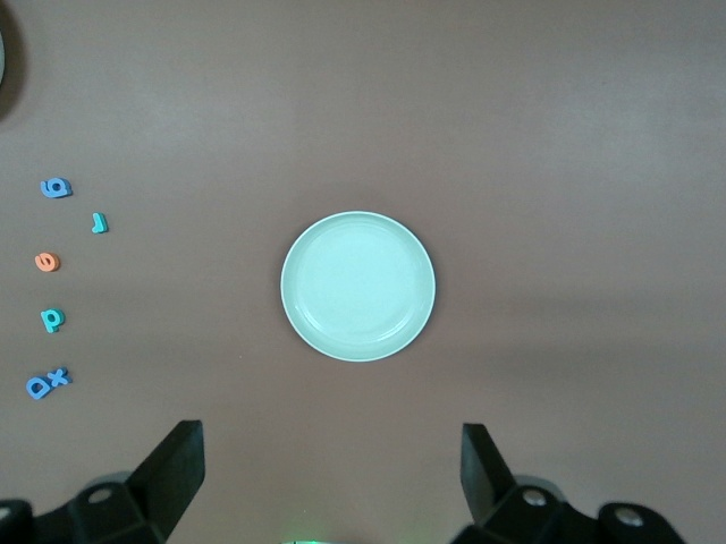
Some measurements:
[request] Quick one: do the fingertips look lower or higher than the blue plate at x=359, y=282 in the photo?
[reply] lower
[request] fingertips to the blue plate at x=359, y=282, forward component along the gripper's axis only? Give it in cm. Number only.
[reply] 42.0
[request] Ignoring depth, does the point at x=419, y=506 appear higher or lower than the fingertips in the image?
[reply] lower
